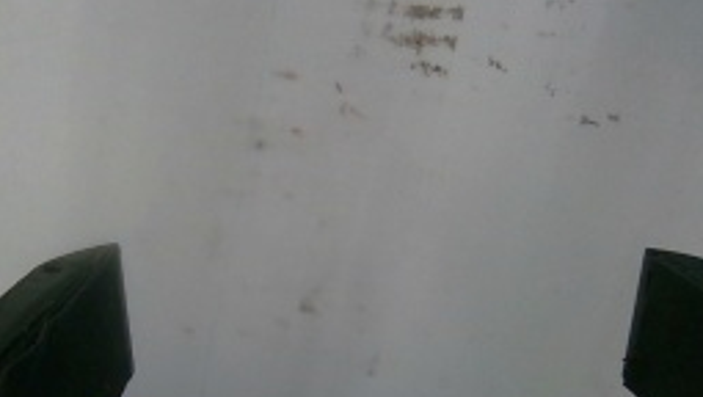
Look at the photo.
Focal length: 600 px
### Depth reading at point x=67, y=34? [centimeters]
Maybe 25.8 centimetres.

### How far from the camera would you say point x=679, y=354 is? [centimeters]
It's 8.1 centimetres away.

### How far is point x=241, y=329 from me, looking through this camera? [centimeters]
I'd estimate 27.4 centimetres.

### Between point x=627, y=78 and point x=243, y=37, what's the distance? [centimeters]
Somewhere around 15.7 centimetres.

